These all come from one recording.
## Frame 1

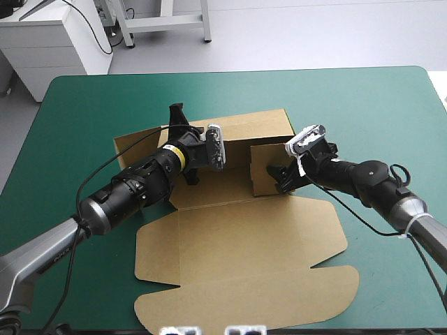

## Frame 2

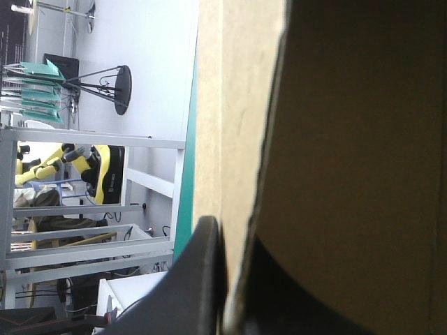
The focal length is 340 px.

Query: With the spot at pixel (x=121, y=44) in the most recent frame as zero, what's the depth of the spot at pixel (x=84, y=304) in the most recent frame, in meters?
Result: -0.88m
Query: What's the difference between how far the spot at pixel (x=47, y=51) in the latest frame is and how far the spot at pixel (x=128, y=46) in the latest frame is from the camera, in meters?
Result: 1.42m
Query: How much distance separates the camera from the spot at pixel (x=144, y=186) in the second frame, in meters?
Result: 2.79m
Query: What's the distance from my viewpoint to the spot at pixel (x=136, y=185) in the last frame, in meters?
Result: 3.13m
